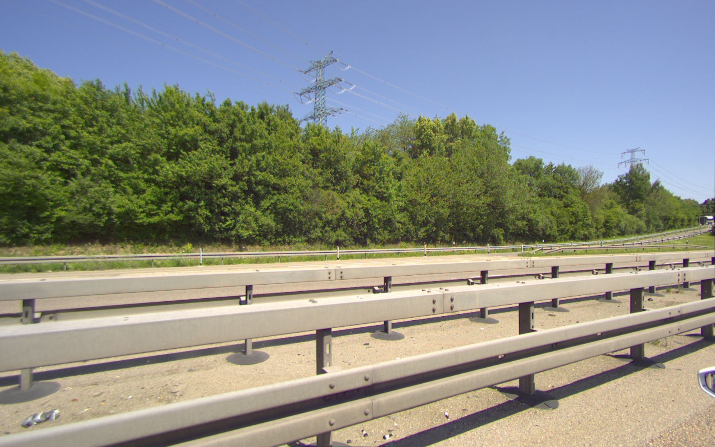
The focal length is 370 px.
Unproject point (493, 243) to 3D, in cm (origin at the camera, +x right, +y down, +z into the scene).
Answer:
(1837, 224, 5048)

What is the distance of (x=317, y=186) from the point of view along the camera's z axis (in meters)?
35.6

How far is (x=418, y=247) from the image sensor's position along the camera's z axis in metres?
35.5

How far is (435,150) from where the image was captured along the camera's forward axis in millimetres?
43985

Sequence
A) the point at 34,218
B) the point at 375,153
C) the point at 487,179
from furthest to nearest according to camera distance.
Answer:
the point at 487,179, the point at 375,153, the point at 34,218

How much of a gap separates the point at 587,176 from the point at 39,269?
83072mm

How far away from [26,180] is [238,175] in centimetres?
1255

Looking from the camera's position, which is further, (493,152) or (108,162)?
(493,152)

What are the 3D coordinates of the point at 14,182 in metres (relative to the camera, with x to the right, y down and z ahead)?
(-19.61, -2.38, 20.77)

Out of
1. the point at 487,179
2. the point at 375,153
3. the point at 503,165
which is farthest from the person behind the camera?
the point at 503,165

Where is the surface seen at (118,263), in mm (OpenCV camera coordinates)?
(-13877, 2076, 21065)

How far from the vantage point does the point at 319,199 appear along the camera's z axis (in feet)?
112

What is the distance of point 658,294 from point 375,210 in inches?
1147

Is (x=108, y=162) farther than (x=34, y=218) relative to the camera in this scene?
Yes

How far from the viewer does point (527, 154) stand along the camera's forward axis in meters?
71.4

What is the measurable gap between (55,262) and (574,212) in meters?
73.6

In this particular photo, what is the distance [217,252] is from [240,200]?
21.3 ft

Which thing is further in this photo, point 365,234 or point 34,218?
point 365,234

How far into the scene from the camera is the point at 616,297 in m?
8.20

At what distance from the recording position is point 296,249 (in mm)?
27172

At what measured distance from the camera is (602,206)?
259 feet

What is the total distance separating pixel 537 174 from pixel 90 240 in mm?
68697

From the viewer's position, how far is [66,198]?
74.7ft
